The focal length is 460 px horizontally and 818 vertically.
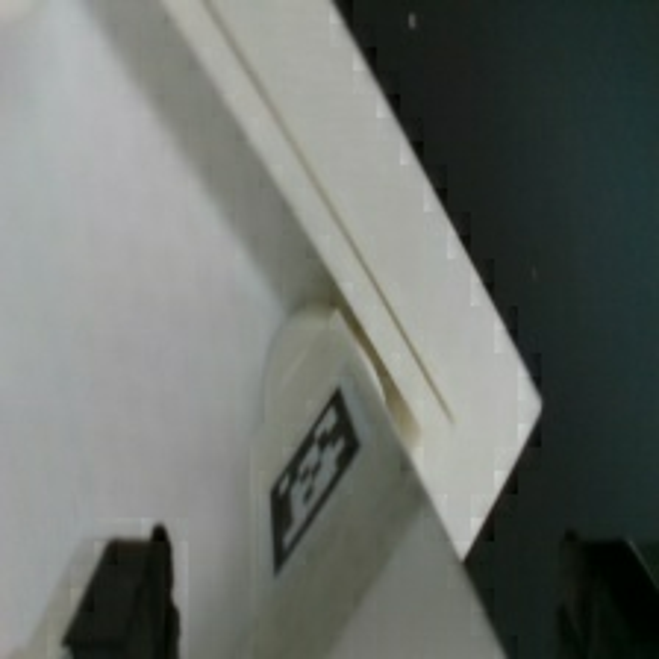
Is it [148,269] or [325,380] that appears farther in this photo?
[148,269]

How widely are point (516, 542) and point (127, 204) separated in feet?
0.49

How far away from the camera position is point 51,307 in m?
0.14

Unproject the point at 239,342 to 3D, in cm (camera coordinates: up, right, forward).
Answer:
(-0.3, -3.0, 14.5)

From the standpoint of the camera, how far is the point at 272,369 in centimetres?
14.4

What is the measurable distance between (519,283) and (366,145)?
0.246ft

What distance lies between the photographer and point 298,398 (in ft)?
0.37

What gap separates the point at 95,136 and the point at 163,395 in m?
0.05

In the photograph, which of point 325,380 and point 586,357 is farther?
point 586,357

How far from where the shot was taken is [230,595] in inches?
6.06

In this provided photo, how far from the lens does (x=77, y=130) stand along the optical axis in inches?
5.12

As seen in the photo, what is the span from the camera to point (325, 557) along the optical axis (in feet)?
0.26

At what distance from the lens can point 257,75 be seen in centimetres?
11.1

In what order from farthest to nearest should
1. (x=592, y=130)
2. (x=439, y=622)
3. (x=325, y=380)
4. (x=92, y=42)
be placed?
(x=592, y=130)
(x=92, y=42)
(x=325, y=380)
(x=439, y=622)

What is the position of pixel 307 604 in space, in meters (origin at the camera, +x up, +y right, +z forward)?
(-0.026, -0.004, 0.077)

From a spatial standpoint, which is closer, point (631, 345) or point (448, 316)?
point (448, 316)

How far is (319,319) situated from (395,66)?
0.168 feet

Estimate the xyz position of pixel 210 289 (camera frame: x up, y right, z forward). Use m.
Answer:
(0.006, -0.038, 0.142)

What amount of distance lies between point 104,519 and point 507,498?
139mm

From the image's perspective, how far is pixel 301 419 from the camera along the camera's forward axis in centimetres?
10.6

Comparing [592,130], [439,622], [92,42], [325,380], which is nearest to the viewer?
[439,622]

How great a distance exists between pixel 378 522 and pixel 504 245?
0.350ft

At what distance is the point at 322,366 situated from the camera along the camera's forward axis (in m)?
0.11
